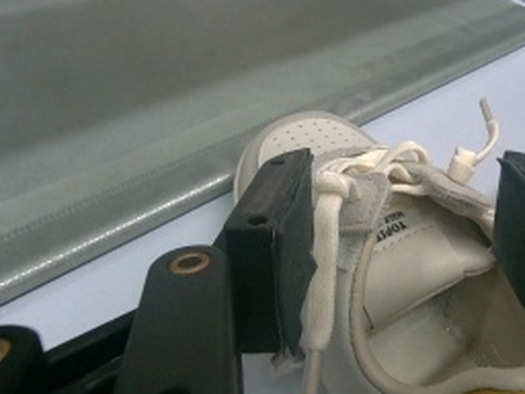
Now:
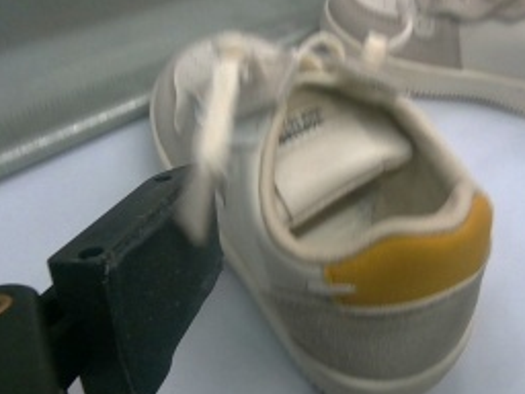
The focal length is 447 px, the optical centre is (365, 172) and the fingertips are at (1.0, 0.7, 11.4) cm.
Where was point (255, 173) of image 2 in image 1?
[347, 298]
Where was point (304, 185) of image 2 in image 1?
[387, 292]
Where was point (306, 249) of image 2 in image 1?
[395, 385]
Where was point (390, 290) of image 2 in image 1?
out of view
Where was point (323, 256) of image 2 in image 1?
out of view
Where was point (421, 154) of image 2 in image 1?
[502, 267]
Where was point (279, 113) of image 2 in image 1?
[372, 235]
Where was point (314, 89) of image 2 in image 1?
[399, 194]
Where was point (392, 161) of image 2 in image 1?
[474, 270]
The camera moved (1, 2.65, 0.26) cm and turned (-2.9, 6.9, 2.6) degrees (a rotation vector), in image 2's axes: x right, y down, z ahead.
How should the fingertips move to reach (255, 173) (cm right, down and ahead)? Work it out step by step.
Same point in image 1: (347, 298)
Lens distortion: small
With the camera's turn undone = (347, 298) rotated by (2.9, -6.9, -2.6) degrees = (298, 277)
Shift in y = 277 - 173 = 104 px
Pixels from centre = 277 - 172 = 105 px
Depth = (focal length * move down - pixels from centre * move ahead) / shift = (447 * 2.65 - 105 * 0.26) / 104 = (1184.55 - 27.3) / 104 = 1157.25 / 104 = 11.1 cm
Right of the camera = (x - centre x) * depth / focal length = (255 - 365) * 11.1 / 447 = -2.7 cm
Down from the camera = (y - centre y) * depth / focal length = (173 - 172) * 11.1 / 447 = 0.0 cm
From the fingertips = (right, down, depth) - fingertips = (-2.7, 0.0, 11.1) - (1.0, 0.7, 11.4) = (-3.7, -0.7, -0.3) cm
Between the fingers? maybe
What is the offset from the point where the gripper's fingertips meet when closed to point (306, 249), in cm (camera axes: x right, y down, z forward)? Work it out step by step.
Same point in image 1: (395, 385)
Lens distortion: small
With the camera's turn undone = (395, 385) rotated by (2.9, -6.9, -2.6) degrees = (350, 357)
Shift in y = 357 - 249 = 108 px
Pixels from centre = 357 - 172 = 185 px
Depth = (focal length * move down - pixels from centre * move ahead) / shift = (447 * 2.65 - 185 * 0.26) / 108 = (1184.55 - 48.1) / 108 = 1136.45 / 108 = 10.5 cm
Right of the camera = (x - centre x) * depth / focal length = (306 - 365) * 10.5 / 447 = -1.4 cm
Down from the camera = (y - centre y) * depth / focal length = (249 - 172) * 10.5 / 447 = 1.8 cm
From the fingertips = (right, down, depth) - fingertips = (-1.4, 1.8, 10.5) - (1.0, 0.7, 11.4) = (-2.4, 1.1, -0.9) cm
Between the fingers? maybe
